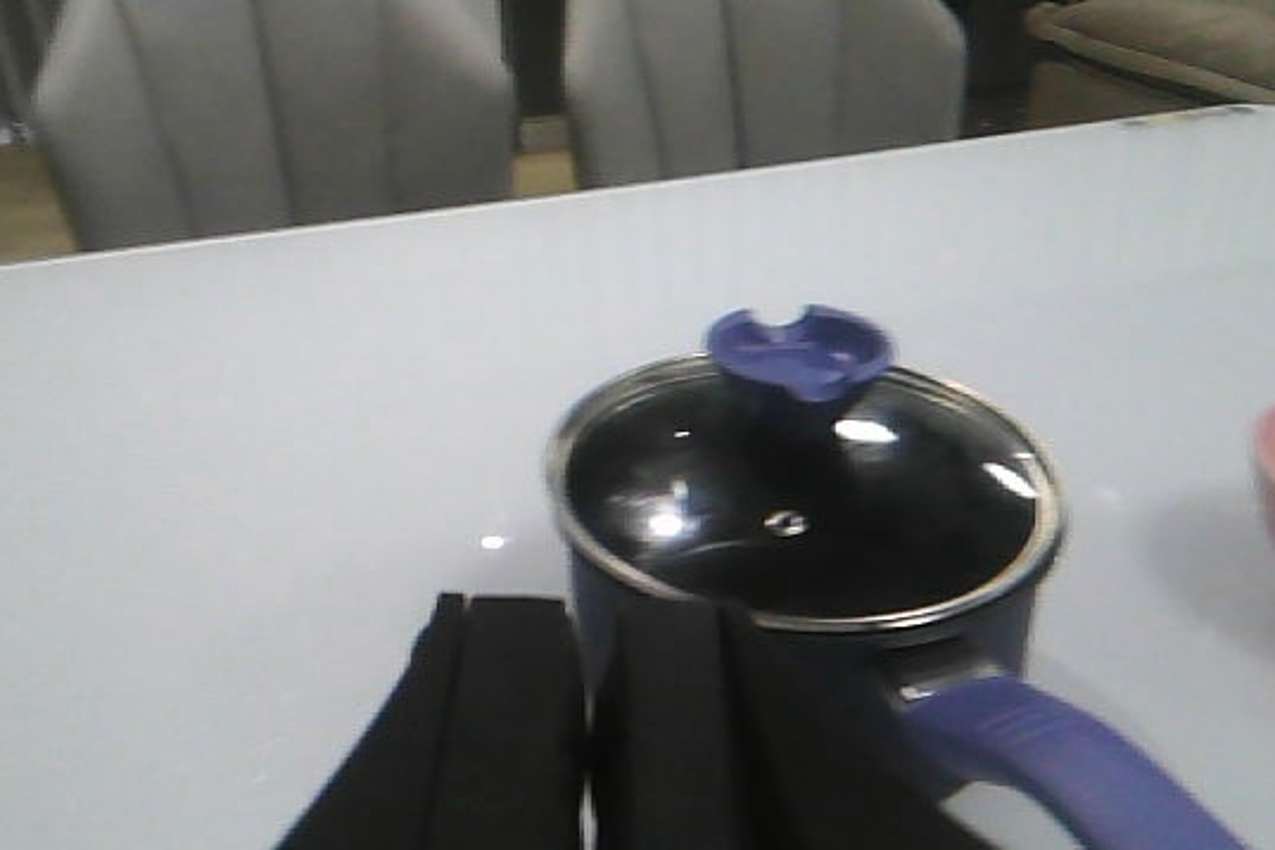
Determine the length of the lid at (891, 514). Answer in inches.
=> ~6.5 inches
